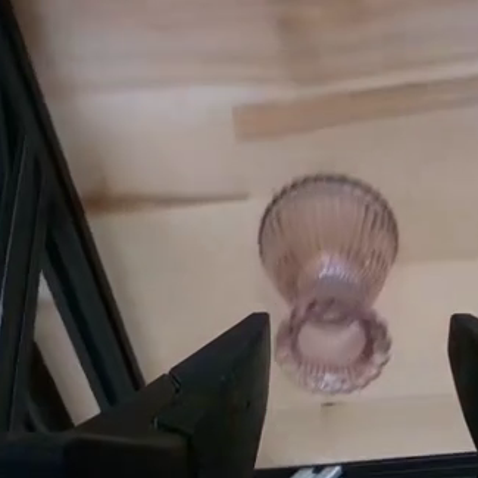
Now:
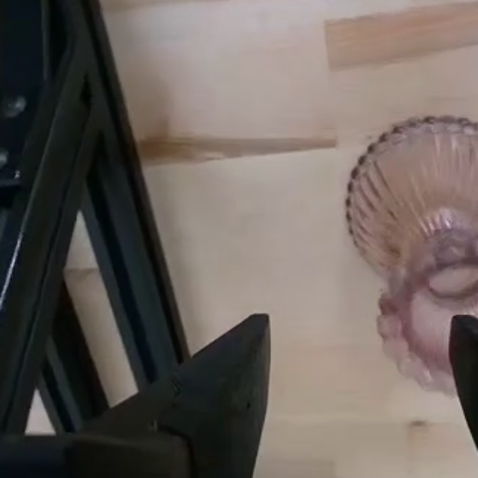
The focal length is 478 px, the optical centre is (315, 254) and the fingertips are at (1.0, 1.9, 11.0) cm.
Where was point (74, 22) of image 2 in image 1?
[23, 117]
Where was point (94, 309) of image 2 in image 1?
[50, 336]
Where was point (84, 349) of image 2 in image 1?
[44, 370]
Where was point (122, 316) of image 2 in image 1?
[80, 344]
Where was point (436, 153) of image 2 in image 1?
[323, 206]
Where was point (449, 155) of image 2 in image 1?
[333, 207]
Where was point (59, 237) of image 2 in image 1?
[28, 295]
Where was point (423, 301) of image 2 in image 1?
[310, 329]
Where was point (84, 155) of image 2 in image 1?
[40, 221]
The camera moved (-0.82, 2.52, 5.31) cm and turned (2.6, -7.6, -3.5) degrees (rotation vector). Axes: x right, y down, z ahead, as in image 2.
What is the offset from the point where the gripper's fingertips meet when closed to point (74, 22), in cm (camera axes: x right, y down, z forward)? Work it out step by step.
Same point in image 1: (23, 117)
Lens distortion: small
Corrected for the turn = (23, 117) rotated by (-2.6, 7.6, 3.5) degrees = (114, 134)
Shift in y = 134 - 22 = 112 px
Pixels from centre = 134 - 254 = -120 px
Depth = (focal length * move down - pixels from centre * move ahead) / shift = (478 * 2.52 - (-120) * 5.31) / 112 = (1204.56 - (-637.2)) / 112 = 1841.76 / 112 = 16.4 cm
Right of the camera: about -8.4 cm
Down from the camera: about -8.1 cm
Offset = (right, down, depth) - fingertips = (-8.4, -8.1, 16.4) - (1.0, 1.9, 11.0) = (-9.4, -10.0, 5.4) cm
Between the fingers? no
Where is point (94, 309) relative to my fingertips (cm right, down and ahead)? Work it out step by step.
Same point in image 1: (50, 336)
Lens distortion: small
Corrected for the turn = (50, 336) rotated by (-2.6, 7.6, 3.5) degrees = (121, 339)
Shift in y = 339 - 309 = 30 px
Pixels from centre = 339 - 254 = 85 px
Depth = (focal length * move down - pixels from centre * move ahead) / shift = (478 * 2.52 - 85 * 5.31) / 30 = (1204.56 - 451.35) / 30 = 753.21 / 30 = 25.1 cm
Right of the camera = (x - centre x) * depth / focal length = (94 - 315) * 25.1 / 478 = -11.6 cm
Down from the camera = (y - centre y) * depth / focal length = (309 - 254) * 25.1 / 478 = 2.9 cm
Offset = (right, down, depth) - fingertips = (-11.6, 2.9, 25.1) - (1.0, 1.9, 11.0) = (-12.6, 1.0, 14.1) cm
Between the fingers? no
